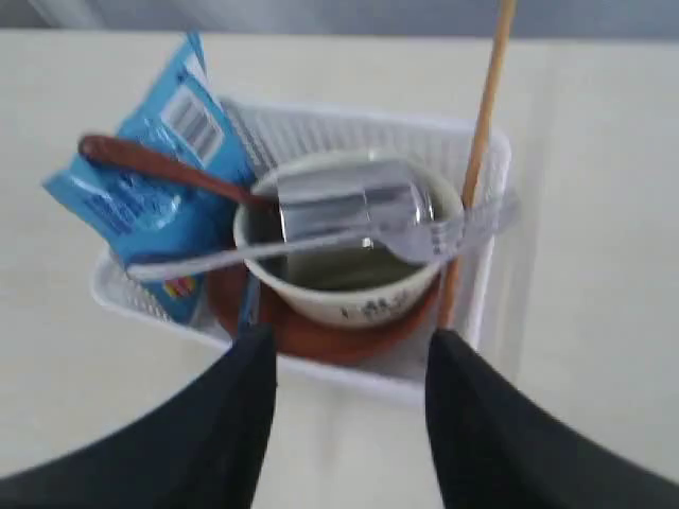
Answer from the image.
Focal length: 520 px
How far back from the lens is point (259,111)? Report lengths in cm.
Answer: 34.0 cm.
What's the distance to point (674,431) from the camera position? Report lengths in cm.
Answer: 28.8 cm.
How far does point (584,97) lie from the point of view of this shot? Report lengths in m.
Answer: 0.395 m.
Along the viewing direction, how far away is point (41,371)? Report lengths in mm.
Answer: 386 mm.
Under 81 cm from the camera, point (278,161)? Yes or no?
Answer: Yes.
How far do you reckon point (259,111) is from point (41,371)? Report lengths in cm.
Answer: 24.9 cm.
